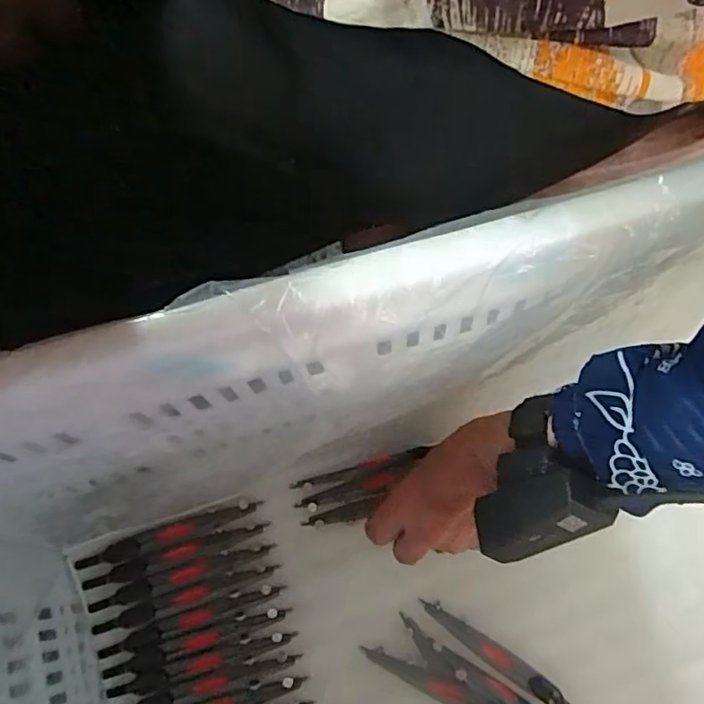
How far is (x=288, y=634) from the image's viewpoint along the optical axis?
389 millimetres

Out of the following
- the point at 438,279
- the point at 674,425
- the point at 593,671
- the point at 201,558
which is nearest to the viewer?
the point at 438,279

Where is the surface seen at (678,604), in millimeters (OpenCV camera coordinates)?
(218, 169, 352)

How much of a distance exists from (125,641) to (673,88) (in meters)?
0.460

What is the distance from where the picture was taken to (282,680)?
378 millimetres

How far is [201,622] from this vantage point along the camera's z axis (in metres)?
0.397

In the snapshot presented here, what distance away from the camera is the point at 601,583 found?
1.232ft

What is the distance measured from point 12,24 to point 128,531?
304mm

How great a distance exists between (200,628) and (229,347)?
0.913 ft

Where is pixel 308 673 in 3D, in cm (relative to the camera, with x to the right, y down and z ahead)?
(-2.9, 22.3, 37.9)

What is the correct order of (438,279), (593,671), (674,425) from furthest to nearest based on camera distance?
(593,671) > (674,425) > (438,279)

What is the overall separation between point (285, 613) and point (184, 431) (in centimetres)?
19.4

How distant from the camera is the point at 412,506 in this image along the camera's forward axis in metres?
0.337

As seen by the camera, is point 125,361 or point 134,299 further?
point 134,299

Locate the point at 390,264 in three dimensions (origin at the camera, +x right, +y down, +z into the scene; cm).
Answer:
(1.5, -2.9, 20.6)

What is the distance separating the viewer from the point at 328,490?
1.384ft

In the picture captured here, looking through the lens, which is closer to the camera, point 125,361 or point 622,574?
point 125,361

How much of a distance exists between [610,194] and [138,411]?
196 mm

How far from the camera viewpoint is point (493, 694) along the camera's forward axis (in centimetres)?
35.0

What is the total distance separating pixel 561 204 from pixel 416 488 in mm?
195

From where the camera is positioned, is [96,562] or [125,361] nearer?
[125,361]

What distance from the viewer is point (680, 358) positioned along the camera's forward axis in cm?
23.4

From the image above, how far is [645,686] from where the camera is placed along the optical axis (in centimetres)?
34.1
